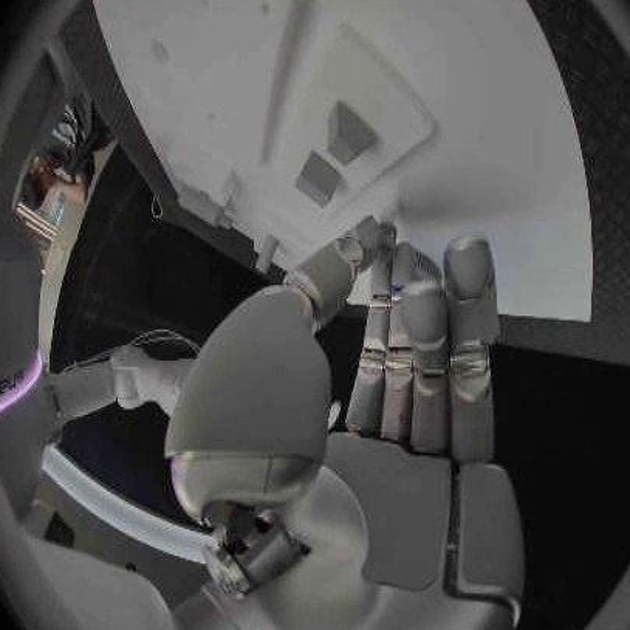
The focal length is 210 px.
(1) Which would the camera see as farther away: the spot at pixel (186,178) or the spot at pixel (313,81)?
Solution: spot at pixel (186,178)
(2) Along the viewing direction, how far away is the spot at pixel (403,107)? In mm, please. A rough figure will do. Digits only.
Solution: 62
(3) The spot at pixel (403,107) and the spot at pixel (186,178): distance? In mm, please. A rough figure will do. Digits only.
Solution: 226
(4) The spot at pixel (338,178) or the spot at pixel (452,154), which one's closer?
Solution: spot at pixel (452,154)
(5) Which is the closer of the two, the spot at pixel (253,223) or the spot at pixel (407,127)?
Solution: spot at pixel (407,127)
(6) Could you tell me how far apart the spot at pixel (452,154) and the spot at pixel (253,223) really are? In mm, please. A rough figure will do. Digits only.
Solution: 259
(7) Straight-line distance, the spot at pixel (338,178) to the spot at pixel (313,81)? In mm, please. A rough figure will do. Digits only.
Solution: 48
